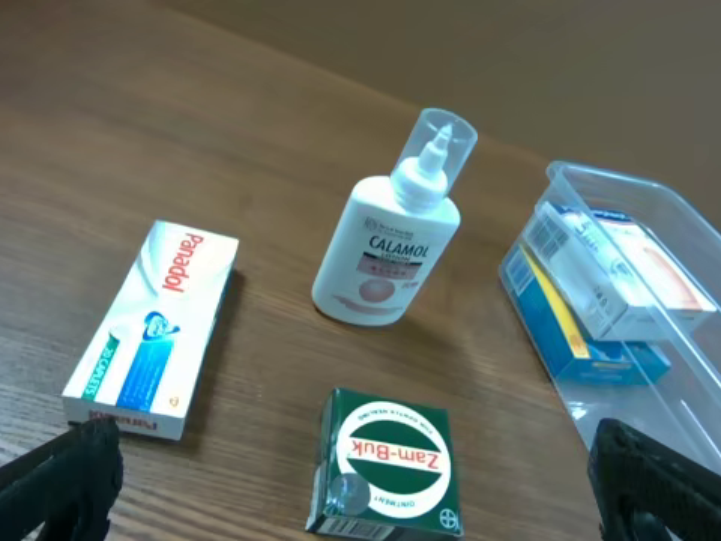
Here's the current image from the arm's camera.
| nearer item, the spot at x=636, y=338 vs the spot at x=358, y=205 | the spot at x=358, y=205 |
| the spot at x=251, y=224 farther than the spot at x=9, y=214 by | 63 mm |
| the spot at x=217, y=63 distance from lens | 502 mm |
| nearer of the spot at x=630, y=271 and the spot at x=193, y=119 | the spot at x=630, y=271 |
